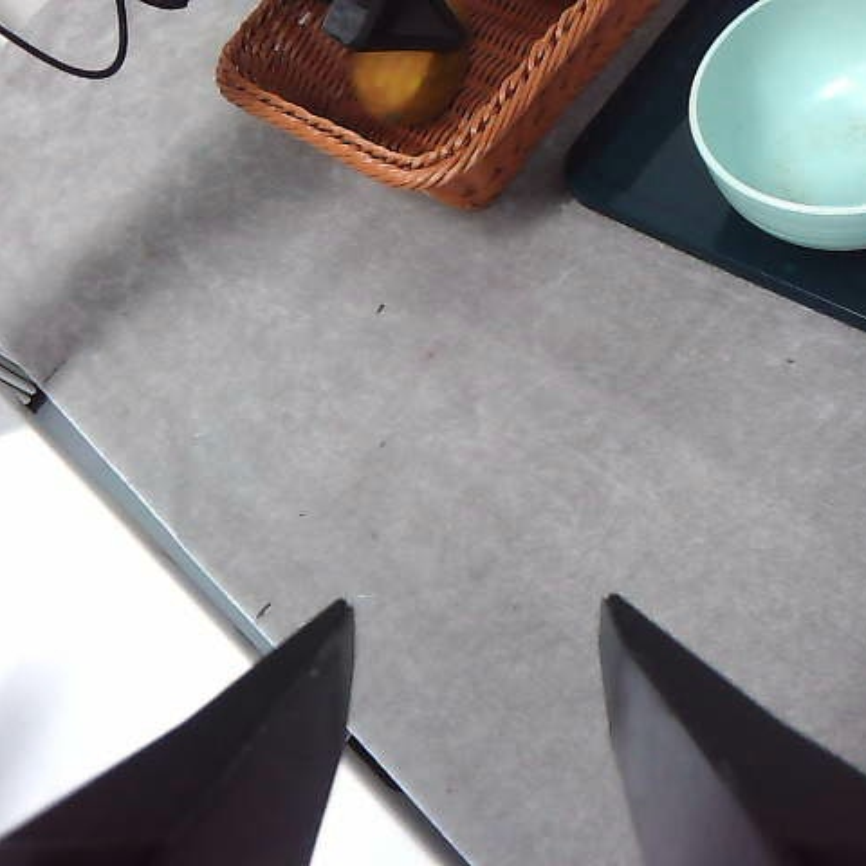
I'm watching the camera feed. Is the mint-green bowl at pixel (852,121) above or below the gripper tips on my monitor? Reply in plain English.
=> The mint-green bowl at pixel (852,121) appears above the gripper tips in the camera image.
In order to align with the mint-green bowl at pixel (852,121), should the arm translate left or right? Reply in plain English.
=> Compared with the jaws, the mint-green bowl at pixel (852,121) is off to the right.
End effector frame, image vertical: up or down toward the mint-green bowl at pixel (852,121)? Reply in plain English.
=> In the gripper's camera frame, the direction toward the mint-green bowl at pixel (852,121) is up.
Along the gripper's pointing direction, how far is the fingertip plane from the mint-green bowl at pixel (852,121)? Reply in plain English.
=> The remaining forward travel before the fingers are even with the mint-green bowl at pixel (852,121) is 10.8 in.
